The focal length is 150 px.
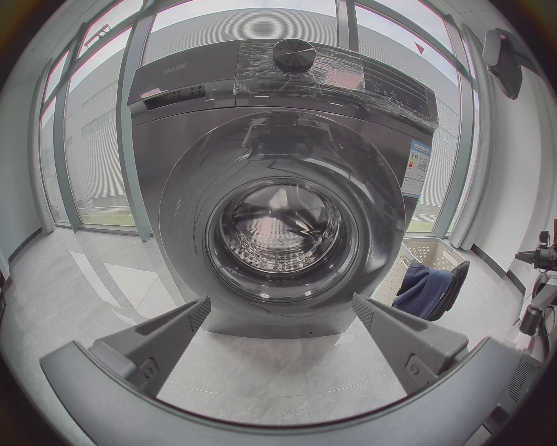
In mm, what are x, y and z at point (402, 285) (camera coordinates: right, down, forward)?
(494, 251, 467)

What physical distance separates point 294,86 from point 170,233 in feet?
1.032

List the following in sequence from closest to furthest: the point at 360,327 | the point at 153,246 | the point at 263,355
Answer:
1. the point at 263,355
2. the point at 360,327
3. the point at 153,246

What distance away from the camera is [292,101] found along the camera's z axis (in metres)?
0.175

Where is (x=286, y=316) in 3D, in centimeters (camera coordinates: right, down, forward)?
(2.4, 24.6, 35.9)

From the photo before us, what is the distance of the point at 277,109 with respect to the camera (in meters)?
0.182

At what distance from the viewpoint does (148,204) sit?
0.826 feet

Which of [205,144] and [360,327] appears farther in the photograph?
[360,327]

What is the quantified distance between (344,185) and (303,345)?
611 mm

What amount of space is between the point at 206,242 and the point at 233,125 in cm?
21.2

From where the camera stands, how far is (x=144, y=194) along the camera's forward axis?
0.793 feet

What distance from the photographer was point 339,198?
234 mm

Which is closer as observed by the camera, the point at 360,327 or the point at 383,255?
the point at 383,255

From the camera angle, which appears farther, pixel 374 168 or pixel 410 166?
pixel 410 166

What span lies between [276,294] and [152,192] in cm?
36.3

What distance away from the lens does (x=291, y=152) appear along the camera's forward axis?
19.5cm

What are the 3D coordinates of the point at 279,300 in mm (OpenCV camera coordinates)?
(5, 197, 357)

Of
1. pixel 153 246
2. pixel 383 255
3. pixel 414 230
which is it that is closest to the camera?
pixel 383 255

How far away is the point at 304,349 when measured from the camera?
0.480 metres

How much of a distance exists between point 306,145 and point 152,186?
0.283m

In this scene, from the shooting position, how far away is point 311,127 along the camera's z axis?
17.3 cm

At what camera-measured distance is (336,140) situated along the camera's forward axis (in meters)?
0.181

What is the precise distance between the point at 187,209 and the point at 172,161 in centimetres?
8.8
